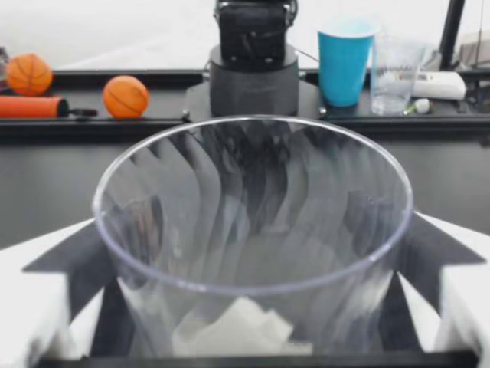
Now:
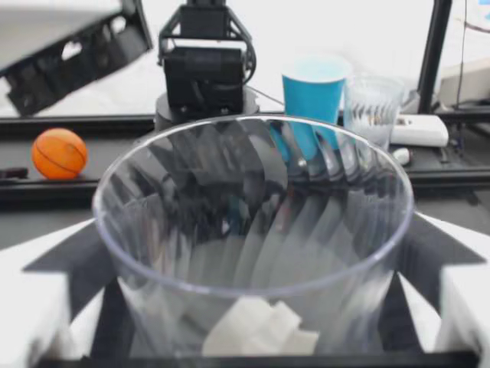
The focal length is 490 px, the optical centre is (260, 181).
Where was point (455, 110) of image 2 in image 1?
[473, 69]
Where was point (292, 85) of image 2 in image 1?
[327, 40]
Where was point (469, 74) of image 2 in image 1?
[489, 40]
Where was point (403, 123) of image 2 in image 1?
[424, 78]
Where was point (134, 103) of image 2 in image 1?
[182, 61]
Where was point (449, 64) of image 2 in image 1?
[468, 32]
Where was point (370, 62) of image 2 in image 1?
[397, 26]
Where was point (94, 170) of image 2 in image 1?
[153, 111]
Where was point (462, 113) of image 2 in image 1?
[480, 71]
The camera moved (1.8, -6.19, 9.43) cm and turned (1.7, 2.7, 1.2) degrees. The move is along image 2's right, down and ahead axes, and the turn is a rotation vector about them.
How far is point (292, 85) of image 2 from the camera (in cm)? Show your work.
In image 1: (327, 40)
Lens distortion: small
With the camera's turn undone = (327, 40) rotated by (-1.7, -2.7, -1.2) degrees = (300, 55)
Parallax in y = 55 − 85 = -30 px
Pixels from centre = 55 − 181 = -126 px
Depth = (focal length × move down − pixels from centre × move ahead) / parallax = (490 × (-6.19) − (-126) × 9.43) / (-30) = (-3033.1 − (-1188.18)) / (-30) = -1844.92 / (-30) = 61.5 cm
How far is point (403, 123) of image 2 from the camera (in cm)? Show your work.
In image 1: (424, 78)
Lens distortion: small
With the camera's turn undone = (424, 78) rotated by (-1.7, -2.7, -1.2) degrees = (396, 91)
Parallax in y = 91 − 123 = -32 px
Pixels from centre = 91 − 181 = -90 px
Depth = (focal length × move down − pixels from centre × move ahead) / parallax = (490 × (-6.19) − (-90) × 9.43) / (-32) = (-3033.1 − (-848.7)) / (-32) = -2184.4 / (-32) = 68.3 cm
